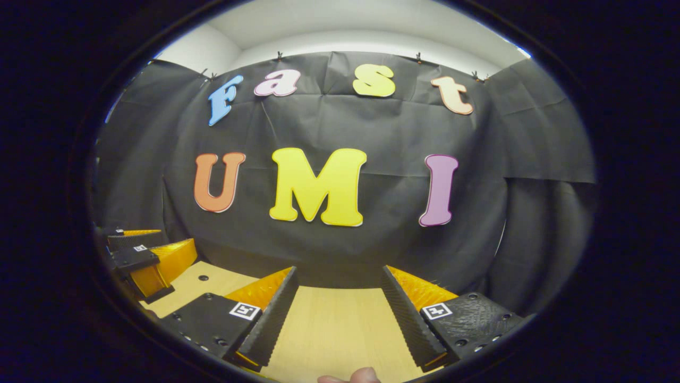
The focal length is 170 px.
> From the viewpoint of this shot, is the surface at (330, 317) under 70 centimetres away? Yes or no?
Yes
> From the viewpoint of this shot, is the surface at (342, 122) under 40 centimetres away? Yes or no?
No
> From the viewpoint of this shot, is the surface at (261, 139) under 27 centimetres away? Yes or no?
No
